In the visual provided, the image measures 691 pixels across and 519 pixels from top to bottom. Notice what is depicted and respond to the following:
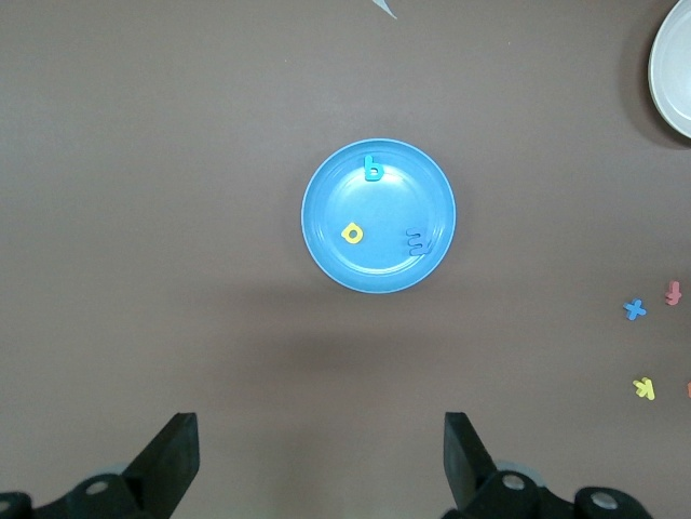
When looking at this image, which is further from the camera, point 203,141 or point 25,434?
point 25,434

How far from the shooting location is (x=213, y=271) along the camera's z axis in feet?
1.867

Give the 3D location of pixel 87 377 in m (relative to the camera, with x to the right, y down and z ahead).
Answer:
(-0.374, 0.163, 0.595)

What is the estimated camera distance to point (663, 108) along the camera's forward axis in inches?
20.30

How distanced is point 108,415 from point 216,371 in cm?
17.6

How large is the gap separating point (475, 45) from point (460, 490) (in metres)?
0.537

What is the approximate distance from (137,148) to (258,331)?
0.289m

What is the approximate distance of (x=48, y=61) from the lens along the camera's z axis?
52.3 centimetres

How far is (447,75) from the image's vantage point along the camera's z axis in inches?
20.75

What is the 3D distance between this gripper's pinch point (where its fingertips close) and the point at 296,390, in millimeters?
454

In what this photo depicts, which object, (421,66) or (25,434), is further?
(25,434)

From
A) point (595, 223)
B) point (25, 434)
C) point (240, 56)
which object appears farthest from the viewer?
point (25, 434)

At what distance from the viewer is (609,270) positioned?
0.570 meters

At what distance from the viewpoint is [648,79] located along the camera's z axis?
528 mm

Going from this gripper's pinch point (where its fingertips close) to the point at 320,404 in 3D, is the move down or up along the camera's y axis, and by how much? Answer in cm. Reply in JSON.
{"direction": "down", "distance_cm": 14.0}

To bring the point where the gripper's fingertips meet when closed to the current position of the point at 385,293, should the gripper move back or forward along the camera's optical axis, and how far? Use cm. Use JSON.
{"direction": "forward", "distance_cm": 41.0}

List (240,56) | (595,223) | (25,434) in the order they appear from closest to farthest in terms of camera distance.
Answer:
(240,56) → (595,223) → (25,434)

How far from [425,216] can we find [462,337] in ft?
0.588

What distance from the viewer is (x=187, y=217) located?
557mm

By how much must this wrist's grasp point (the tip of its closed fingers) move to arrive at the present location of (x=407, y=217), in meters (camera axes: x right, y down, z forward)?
(0.087, -0.123, 0.386)

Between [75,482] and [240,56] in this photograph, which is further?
[75,482]

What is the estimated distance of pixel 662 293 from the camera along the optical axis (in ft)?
1.888

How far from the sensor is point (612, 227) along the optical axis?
56.0cm

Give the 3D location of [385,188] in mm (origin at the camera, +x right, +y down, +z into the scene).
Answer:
(48, -98, 544)

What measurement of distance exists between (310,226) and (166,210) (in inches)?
7.67

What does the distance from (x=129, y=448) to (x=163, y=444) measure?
1.962 feet

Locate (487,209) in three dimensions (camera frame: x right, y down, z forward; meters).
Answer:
(0.184, -0.073, 0.556)
